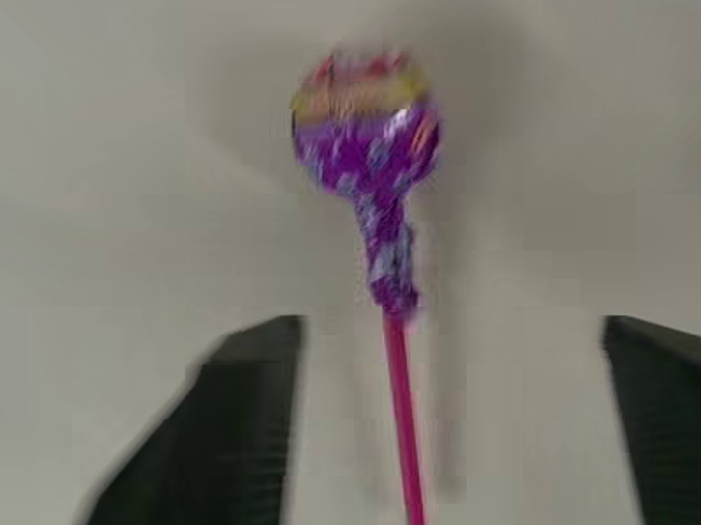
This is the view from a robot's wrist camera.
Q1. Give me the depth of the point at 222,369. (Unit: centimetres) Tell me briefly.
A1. From the viewpoint of this photo, the point at 222,369 is 8.2 cm away.

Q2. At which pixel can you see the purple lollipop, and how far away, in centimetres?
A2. 365,147, 10.6 cm

